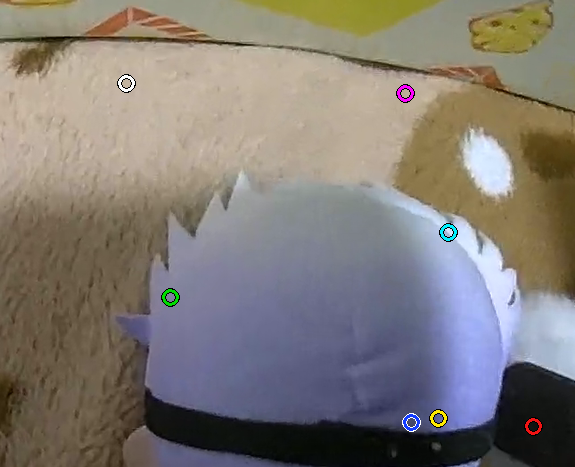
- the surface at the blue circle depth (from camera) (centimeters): 8
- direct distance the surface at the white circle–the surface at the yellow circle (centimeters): 11
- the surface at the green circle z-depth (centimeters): 9
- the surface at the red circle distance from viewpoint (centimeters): 9
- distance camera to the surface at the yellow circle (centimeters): 8
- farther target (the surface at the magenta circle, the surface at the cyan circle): surface at the magenta circle
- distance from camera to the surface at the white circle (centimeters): 14
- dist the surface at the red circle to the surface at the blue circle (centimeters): 4
